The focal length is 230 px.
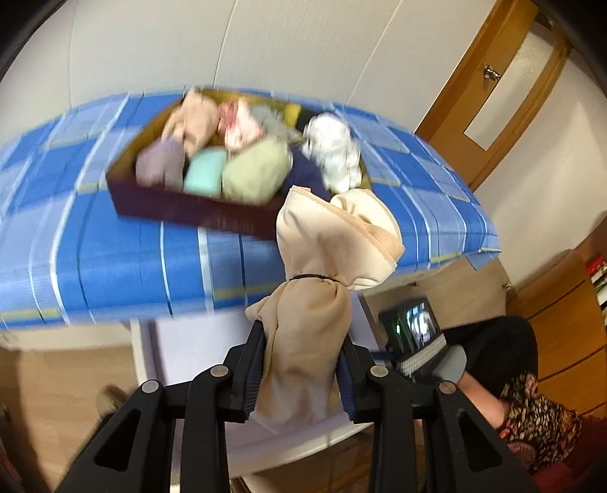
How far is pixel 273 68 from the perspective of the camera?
17.39 inches

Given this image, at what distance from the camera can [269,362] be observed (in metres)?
0.083

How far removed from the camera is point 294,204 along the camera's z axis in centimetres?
9.1

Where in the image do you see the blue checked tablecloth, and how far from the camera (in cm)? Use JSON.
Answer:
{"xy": [114, 258], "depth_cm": 17.7}

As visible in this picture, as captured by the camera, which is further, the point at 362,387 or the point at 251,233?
the point at 251,233

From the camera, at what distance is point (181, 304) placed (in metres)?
0.221

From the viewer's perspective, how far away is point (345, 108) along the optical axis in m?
0.581

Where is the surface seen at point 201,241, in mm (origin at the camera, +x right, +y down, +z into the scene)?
(-96, -22, 216)

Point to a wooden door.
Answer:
(505, 83)

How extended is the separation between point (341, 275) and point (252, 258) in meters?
0.161

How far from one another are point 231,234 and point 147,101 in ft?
1.362

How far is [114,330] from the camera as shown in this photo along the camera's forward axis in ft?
1.149

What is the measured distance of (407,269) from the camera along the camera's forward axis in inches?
13.88

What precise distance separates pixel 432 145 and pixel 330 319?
112.0 centimetres

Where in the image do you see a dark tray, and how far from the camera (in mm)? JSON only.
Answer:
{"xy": [182, 207], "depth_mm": 193}

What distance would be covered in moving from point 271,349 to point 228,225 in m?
0.162

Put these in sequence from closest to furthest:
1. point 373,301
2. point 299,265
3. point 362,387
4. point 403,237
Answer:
point 362,387 → point 299,265 → point 403,237 → point 373,301

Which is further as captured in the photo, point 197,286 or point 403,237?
point 403,237

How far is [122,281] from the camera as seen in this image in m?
0.184

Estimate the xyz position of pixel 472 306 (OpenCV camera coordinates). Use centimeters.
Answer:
(95.4, 23.0, 99.7)
